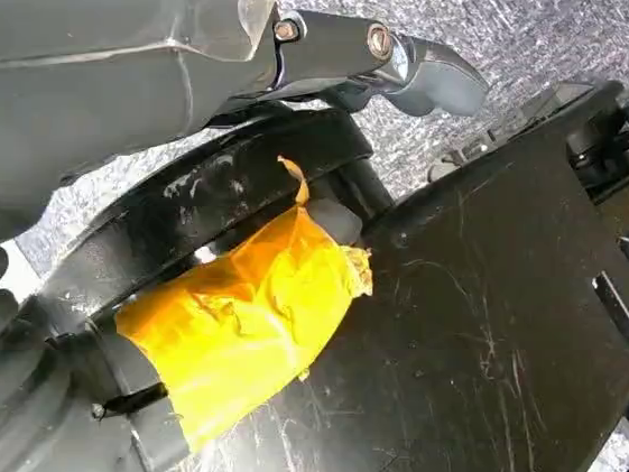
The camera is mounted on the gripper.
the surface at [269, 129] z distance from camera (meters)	0.130
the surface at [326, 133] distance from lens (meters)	0.138
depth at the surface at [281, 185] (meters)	0.127
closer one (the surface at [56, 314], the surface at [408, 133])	surface at [56, 314]
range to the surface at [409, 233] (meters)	0.132
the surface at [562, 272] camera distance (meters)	0.145
